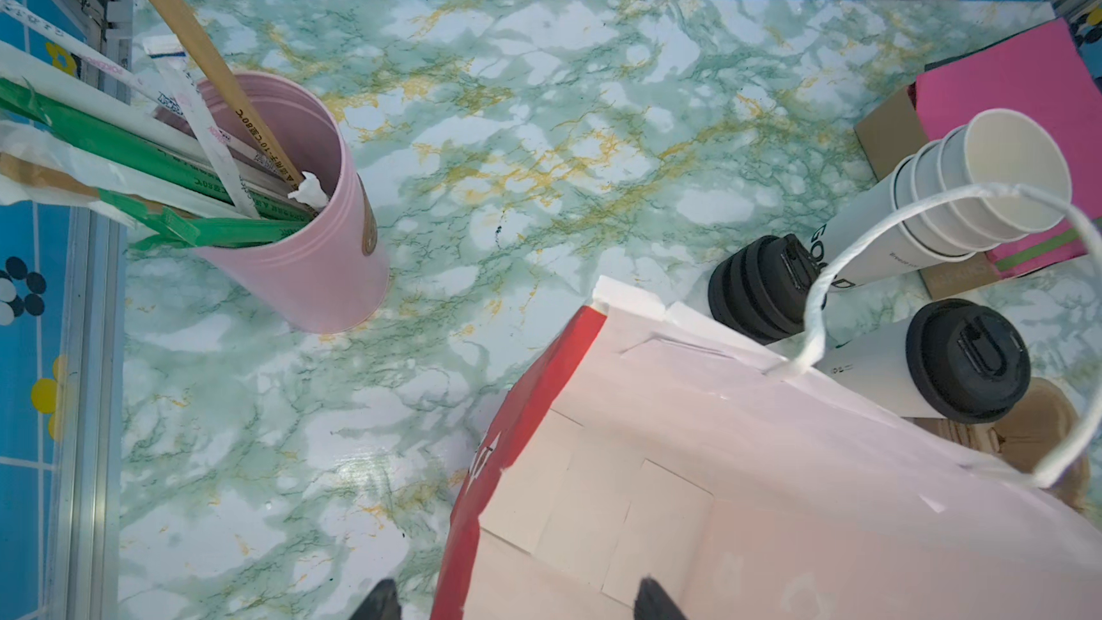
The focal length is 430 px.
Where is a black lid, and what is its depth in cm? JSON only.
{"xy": [968, 357], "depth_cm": 30.9}
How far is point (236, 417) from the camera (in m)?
0.352
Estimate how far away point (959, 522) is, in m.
0.180
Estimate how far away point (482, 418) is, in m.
0.377
